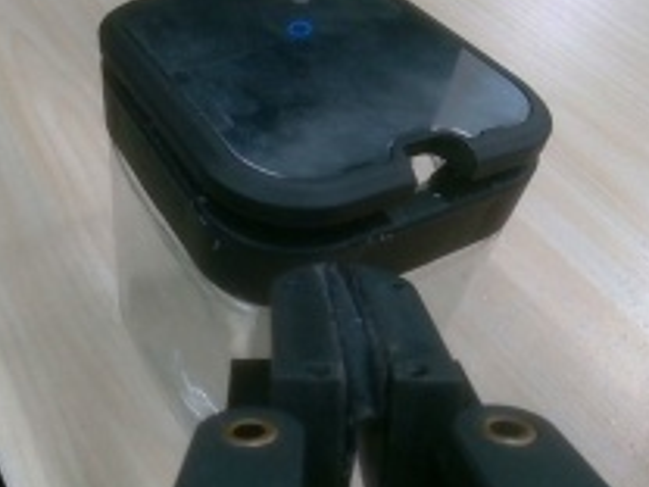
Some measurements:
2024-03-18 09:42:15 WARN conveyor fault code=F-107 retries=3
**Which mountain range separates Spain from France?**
The Pyrenees

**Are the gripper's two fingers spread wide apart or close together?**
Close together

**Where along the depth axis is the container @ (316, 101), counting from the camera? Answer in centimeters. Answer in JSON.**
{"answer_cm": 12.1}

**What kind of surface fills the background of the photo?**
It is a light, wood-grained surface.

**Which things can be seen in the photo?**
A clear container with a black lid and a black two-fingered gripper are in view.

**What distance separates the point at (344, 357) from the camera? Answer in centimeters. Answer in JSON.**
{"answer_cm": 8.1}

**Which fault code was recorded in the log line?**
The recorded fault code was F-107.

**Estimate, in the real 3D scene, the distance from the container @ (316, 101) to the point at (644, 419). Answer in centimeters. Answer in JSON.**
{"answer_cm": 14.8}

